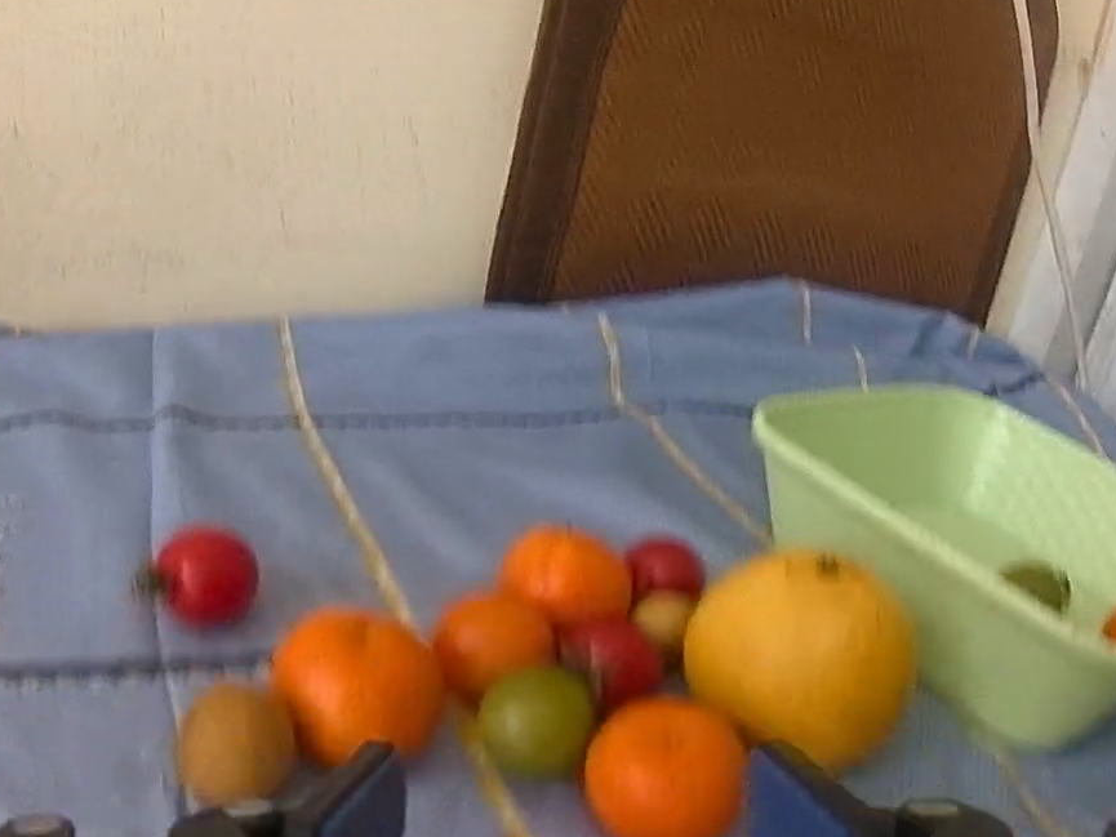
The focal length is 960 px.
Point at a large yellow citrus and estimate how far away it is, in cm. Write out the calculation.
Position in the image: (800, 657)
Opposite edges: (697, 603), (909, 701)
Span in the image = sqrt((909 - 697)**2 + (701 - 603)**2) = 234 px
Actual span ~ 6.2 cm
Distance from the camera = focal length * actual span / span in the image = 960 * 6.2 / 234 = 25.4 cm
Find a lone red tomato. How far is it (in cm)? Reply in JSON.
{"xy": [208, 571], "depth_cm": 24.5}
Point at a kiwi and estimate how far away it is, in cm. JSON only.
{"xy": [234, 743], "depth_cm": 19.2}
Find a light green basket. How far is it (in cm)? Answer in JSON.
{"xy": [901, 476], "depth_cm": 40.4}
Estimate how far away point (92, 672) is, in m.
0.228
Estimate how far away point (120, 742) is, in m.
0.210
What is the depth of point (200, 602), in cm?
24.4
